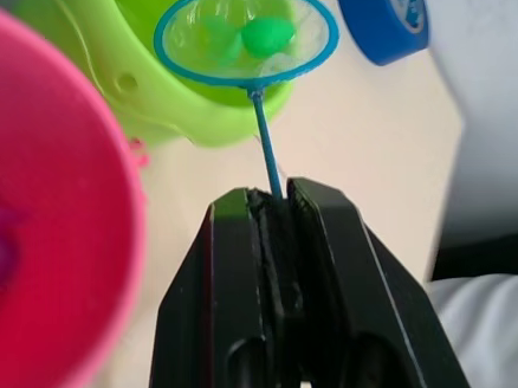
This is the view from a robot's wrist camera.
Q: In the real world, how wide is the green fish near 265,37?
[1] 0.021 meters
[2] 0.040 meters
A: 1
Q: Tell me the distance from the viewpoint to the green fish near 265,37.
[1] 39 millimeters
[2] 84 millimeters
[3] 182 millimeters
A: 3
